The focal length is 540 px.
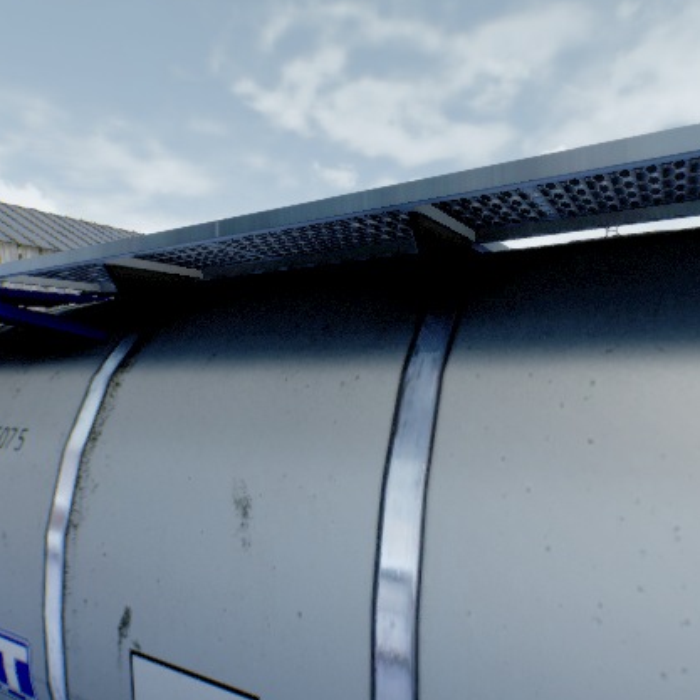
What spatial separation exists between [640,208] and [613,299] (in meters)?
0.49

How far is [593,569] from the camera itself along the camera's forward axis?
1164mm

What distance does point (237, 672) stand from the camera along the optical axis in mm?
1670

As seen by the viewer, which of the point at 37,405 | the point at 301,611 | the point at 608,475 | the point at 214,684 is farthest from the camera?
the point at 37,405

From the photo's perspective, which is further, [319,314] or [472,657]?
[319,314]

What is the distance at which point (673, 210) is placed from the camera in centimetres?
166

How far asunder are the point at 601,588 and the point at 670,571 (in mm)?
148

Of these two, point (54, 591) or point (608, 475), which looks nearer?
point (608, 475)

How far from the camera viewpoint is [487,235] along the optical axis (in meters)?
1.99

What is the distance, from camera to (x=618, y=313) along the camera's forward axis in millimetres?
1397

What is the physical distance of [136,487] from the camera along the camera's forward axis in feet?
6.67

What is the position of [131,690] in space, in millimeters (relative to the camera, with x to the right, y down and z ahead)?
(-764, 1207, 1953)

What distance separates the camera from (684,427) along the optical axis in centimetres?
116

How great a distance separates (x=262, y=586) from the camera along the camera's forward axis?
1636 mm

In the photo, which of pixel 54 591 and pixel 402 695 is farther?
pixel 54 591

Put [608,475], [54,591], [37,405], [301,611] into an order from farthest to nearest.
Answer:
[37,405]
[54,591]
[301,611]
[608,475]

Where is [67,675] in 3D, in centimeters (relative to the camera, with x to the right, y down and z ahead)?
(-109, 127, 217)

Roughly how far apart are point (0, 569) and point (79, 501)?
61 centimetres

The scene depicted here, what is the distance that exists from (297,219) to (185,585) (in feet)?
4.12

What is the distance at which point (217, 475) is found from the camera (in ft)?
6.02

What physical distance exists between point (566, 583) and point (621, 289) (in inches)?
31.1

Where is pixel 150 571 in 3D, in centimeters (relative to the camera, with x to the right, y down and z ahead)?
(-68, 77, 191)

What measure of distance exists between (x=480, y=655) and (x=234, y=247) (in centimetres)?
173
